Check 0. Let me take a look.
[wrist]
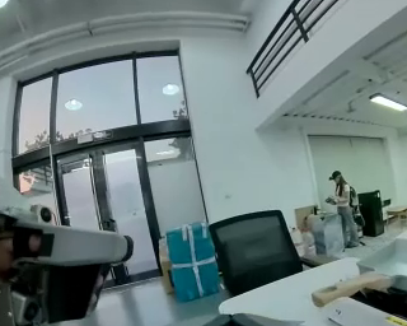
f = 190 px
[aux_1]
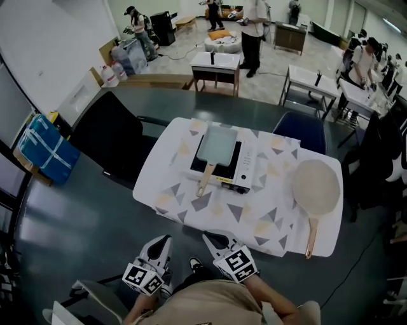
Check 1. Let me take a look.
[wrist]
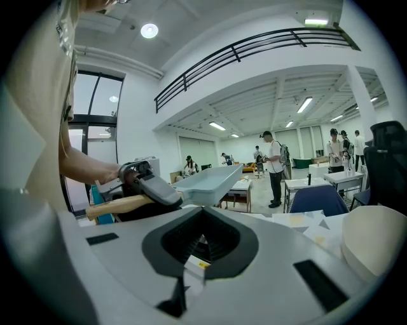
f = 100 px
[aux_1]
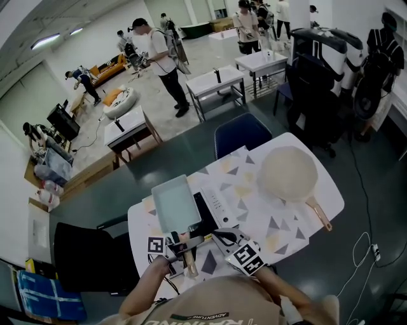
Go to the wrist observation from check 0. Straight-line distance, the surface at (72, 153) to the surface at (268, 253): 12.4 ft.
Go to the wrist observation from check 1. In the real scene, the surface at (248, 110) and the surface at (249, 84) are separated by 5.8 ft, point to point.
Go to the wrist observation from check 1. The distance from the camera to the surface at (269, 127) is 15.8 ft.
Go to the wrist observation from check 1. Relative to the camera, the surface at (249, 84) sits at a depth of 4.7 ft.
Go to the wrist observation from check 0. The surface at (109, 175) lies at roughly 11.1 ft from the camera.
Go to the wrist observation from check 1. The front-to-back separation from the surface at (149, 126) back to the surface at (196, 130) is 6.3 ft.
